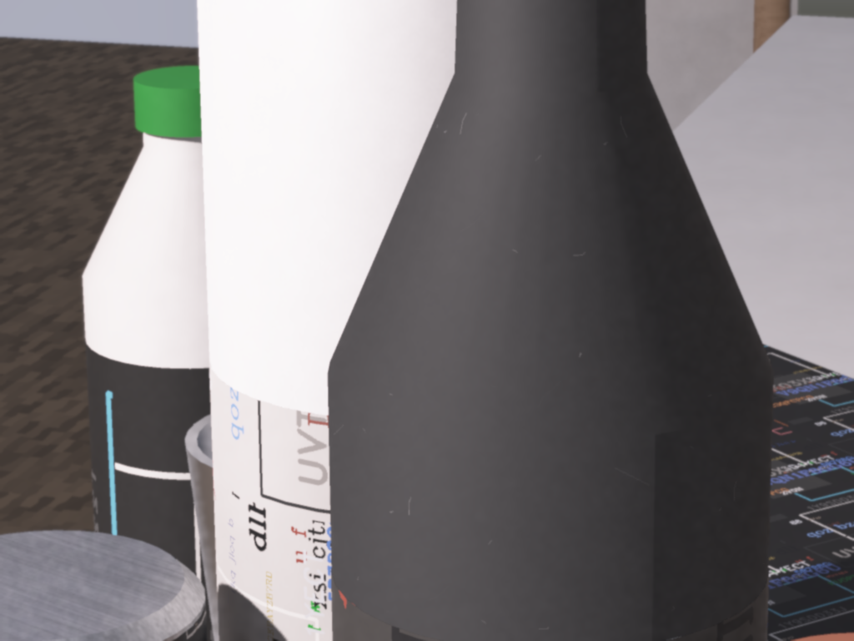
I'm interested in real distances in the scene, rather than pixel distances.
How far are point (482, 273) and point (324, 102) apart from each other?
3.79 inches

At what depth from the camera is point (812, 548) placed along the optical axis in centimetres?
74.9

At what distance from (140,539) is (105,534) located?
17.8 cm

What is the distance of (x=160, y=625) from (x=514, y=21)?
0.513 ft

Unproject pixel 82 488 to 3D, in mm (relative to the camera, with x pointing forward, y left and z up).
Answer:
(3180, 395, -192)

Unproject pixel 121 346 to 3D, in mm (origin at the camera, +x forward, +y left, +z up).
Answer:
(741, 82, -7)

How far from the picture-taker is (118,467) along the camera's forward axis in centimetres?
75.3

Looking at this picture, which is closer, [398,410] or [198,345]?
[398,410]

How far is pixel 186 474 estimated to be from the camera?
0.74 metres

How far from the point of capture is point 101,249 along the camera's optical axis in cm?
74.9

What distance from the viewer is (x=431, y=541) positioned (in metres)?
0.45

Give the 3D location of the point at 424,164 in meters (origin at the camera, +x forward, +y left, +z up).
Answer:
(0.458, 0.000, 0.026)

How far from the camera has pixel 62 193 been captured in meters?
4.50

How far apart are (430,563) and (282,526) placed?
114 millimetres

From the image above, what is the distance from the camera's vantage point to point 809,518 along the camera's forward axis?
77.1 cm

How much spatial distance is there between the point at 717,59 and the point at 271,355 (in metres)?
1.66

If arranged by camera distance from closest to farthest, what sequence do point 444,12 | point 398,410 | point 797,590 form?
point 398,410
point 444,12
point 797,590

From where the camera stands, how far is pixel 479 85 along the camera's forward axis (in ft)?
1.47

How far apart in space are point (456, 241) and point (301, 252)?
0.321 feet

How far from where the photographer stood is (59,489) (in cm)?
317.8

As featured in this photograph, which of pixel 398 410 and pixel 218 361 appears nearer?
pixel 398 410

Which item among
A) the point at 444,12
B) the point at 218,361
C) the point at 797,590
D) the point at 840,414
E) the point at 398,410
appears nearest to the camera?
the point at 398,410
